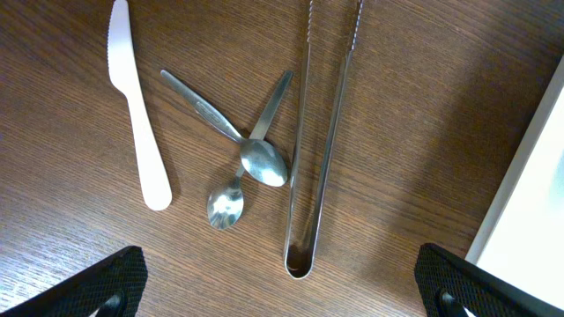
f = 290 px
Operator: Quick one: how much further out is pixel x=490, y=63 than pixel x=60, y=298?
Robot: 18.0 centimeters
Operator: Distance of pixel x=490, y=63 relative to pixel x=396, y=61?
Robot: 8.2 centimeters
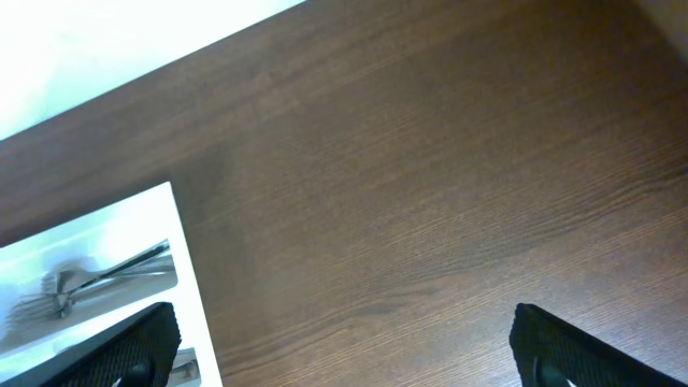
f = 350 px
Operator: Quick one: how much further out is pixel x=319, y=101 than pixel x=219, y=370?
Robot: 6.4 centimeters
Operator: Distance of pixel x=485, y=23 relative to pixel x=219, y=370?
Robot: 52.8 centimeters
